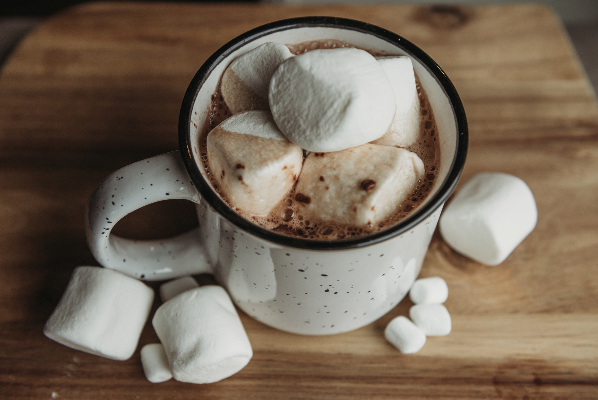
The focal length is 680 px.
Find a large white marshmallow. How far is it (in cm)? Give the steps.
Pixel: (357, 183)
Endpoints: (295, 198), (423, 170)
Apparent size = sqrt((423 - 295)**2 + (198 - 170)**2) = 131 px
Real size ~ 3.9 cm
Depth = focal length * real size / apparent size = 680 * 3.9 / 131 = 20.2 cm
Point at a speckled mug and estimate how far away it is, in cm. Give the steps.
Pixel: (259, 250)
Endpoints: (91, 250), (462, 166)
Apparent size = sqrt((462 - 91)**2 + (250 - 166)**2) = 380 px
Real size ~ 12.0 cm
Depth = focal length * real size / apparent size = 680 * 12.0 / 380 = 21.5 cm
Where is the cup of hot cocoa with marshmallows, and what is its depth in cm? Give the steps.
Pixel: (300, 175)
Endpoints: (112, 268), (453, 92)
Apparent size = sqrt((453 - 112)**2 + (268 - 92)**2) = 384 px
Real size ~ 11.8 cm
Depth = focal length * real size / apparent size = 680 * 11.8 / 384 = 20.9 cm
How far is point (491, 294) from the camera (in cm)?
26.2
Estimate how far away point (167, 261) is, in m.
0.252
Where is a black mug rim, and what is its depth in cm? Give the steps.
Pixel: (308, 242)
Endpoints: (179, 122), (466, 144)
Apparent size = sqrt((466 - 179)**2 + (144 - 122)**2) = 288 px
Real size ~ 8.5 cm
Depth = focal length * real size / apparent size = 680 * 8.5 / 288 = 20.1 cm
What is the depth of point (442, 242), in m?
0.274
